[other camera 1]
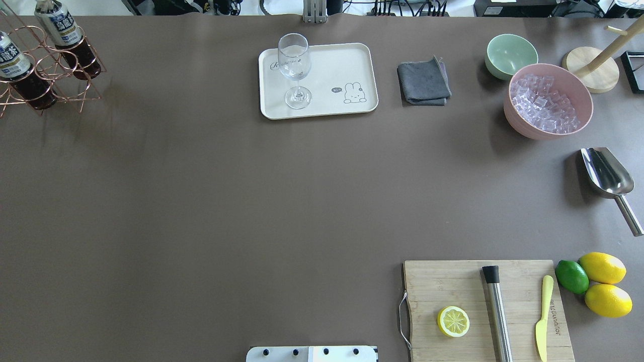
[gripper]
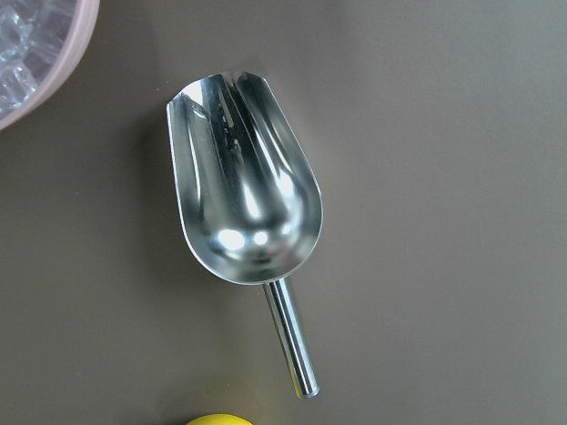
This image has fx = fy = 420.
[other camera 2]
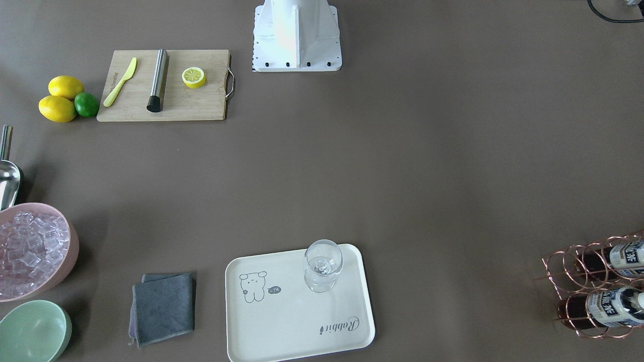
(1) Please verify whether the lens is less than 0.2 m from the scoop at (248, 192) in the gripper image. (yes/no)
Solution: no
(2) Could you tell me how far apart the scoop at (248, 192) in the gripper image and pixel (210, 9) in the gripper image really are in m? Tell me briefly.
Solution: 0.127 m or so.
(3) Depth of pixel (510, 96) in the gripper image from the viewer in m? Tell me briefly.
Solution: Roughly 0.315 m.
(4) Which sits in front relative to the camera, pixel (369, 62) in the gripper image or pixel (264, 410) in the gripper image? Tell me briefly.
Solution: It's pixel (369, 62) in the gripper image.
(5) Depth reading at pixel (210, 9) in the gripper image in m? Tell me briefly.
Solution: Its depth is about 0.286 m.
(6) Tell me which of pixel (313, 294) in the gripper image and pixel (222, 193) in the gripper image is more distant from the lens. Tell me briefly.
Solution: Pixel (313, 294) in the gripper image is the farther one.
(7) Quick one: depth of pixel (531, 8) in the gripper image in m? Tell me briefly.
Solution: That's 0.299 m.
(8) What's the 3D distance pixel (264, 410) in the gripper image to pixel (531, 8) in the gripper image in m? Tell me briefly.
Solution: Just about 0.389 m.
